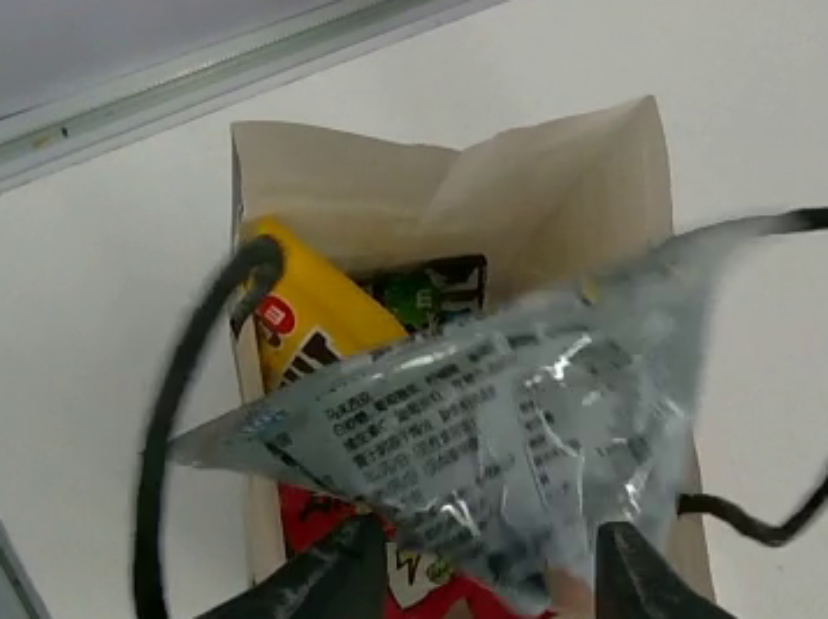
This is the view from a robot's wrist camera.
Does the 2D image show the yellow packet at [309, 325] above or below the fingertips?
In the 2D image, the yellow packet at [309, 325] is above the fingertips.

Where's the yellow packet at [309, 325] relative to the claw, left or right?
The answer is left.

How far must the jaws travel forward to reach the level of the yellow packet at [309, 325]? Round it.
10 cm in the pointing direction.

